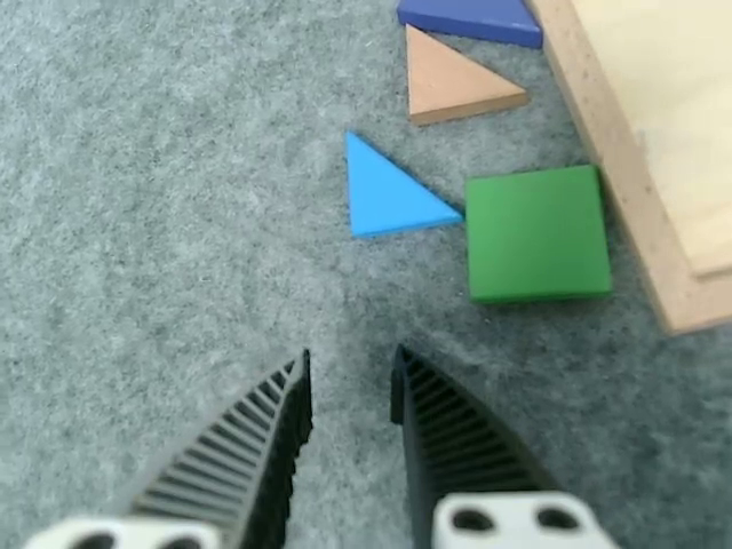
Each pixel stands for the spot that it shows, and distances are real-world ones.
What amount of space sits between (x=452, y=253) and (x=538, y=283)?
2.4 centimetres

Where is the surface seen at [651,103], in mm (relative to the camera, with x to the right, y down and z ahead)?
(73, -43, 131)

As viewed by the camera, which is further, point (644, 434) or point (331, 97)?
point (331, 97)

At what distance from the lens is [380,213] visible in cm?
14.3

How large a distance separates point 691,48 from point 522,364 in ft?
0.298

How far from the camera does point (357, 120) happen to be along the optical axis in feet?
0.507

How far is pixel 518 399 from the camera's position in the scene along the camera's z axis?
12.5cm

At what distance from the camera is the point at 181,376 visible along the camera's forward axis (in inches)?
6.01

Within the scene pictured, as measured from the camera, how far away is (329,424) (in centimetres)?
13.7

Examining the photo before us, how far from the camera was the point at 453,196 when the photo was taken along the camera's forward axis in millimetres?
142

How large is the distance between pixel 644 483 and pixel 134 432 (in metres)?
0.135

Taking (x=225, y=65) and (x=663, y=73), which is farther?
(x=225, y=65)

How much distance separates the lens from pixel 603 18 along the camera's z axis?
0.457 ft

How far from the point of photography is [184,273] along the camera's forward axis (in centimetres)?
16.0

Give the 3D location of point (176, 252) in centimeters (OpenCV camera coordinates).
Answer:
(-5.9, -0.7, 16.2)

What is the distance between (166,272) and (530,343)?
0.110 meters

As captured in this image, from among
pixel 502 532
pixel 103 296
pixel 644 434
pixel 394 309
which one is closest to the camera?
pixel 502 532

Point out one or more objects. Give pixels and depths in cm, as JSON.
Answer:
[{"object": "light blue triangle", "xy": [389, 195], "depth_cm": 14.3}]
